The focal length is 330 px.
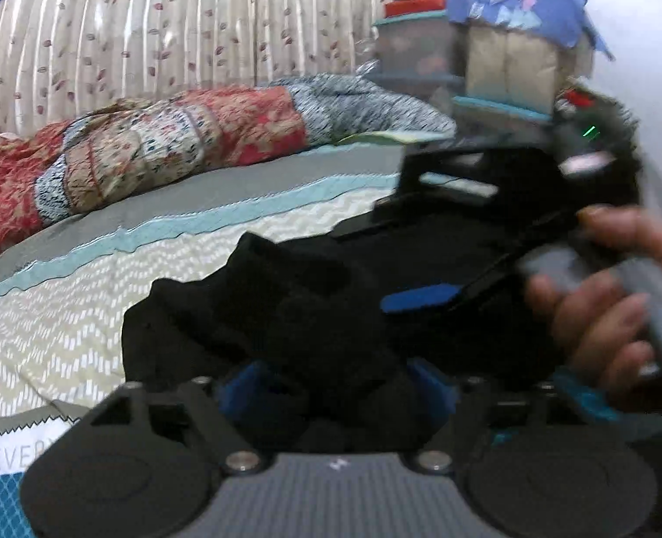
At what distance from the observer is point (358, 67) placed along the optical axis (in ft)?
4.197

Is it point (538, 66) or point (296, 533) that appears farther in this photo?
point (538, 66)

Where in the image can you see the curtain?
[112, 41]

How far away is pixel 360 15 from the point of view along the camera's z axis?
1.143m

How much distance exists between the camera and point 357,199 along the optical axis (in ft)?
1.507

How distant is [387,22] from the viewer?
3.596 ft

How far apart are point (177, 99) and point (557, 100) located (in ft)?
3.479

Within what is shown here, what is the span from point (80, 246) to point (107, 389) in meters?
0.337

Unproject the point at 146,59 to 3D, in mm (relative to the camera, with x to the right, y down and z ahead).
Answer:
(-673, -776, 860)

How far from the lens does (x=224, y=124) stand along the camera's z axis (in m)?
0.608

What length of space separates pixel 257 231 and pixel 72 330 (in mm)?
249

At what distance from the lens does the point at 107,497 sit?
3.8cm

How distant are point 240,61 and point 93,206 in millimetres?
911

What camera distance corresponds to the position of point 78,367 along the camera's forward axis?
19.1cm

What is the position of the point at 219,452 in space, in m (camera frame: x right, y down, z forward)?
(-0.025, 0.039, 0.059)

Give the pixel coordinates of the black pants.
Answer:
[260, 320]

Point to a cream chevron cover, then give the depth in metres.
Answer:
(68,328), 0.229 metres

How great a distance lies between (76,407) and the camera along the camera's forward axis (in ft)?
0.520

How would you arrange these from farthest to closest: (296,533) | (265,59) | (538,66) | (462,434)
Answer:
1. (265,59)
2. (538,66)
3. (462,434)
4. (296,533)

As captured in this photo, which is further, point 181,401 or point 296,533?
point 181,401
